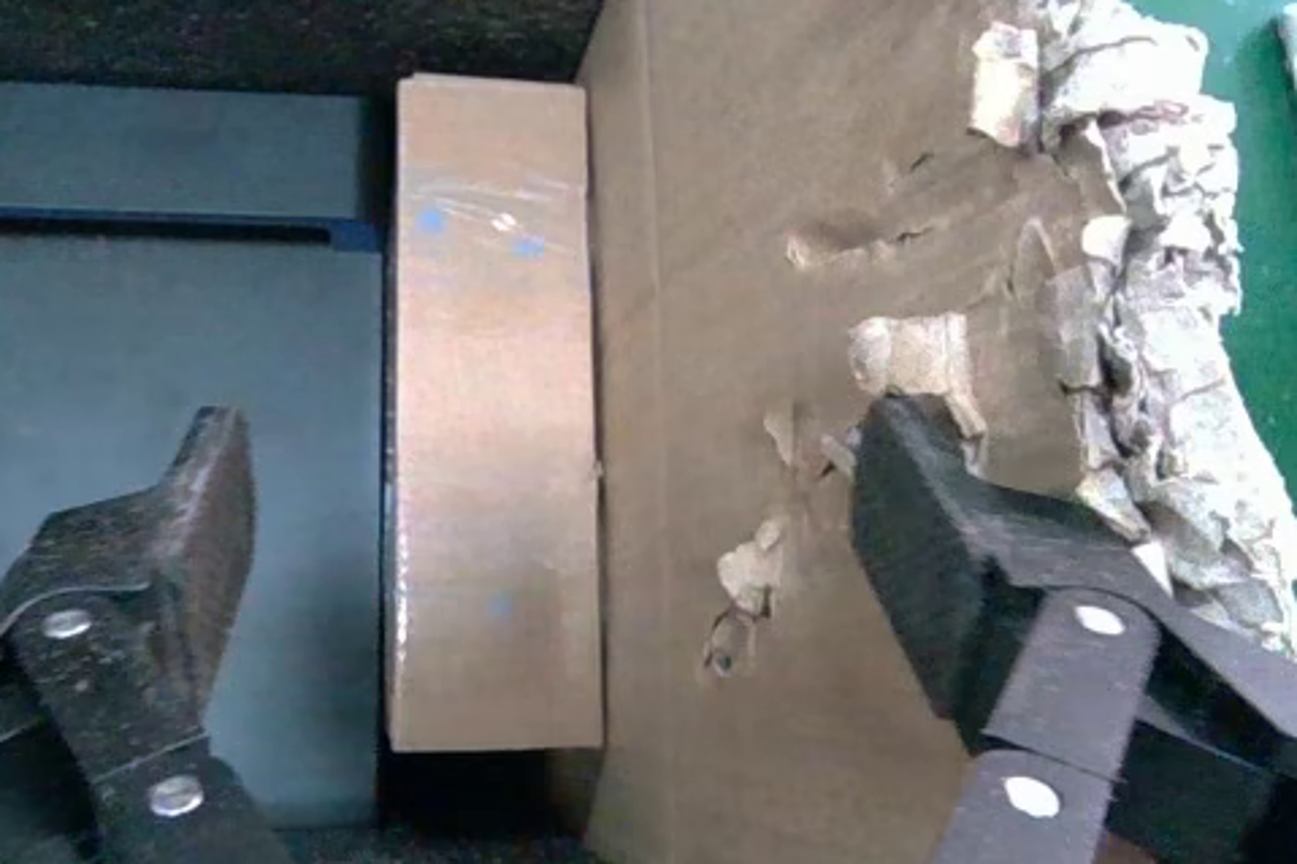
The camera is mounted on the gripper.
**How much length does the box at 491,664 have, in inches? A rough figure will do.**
approximately 7 inches

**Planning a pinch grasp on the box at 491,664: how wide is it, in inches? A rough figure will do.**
approximately 2 inches

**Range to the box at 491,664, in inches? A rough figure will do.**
approximately 12 inches

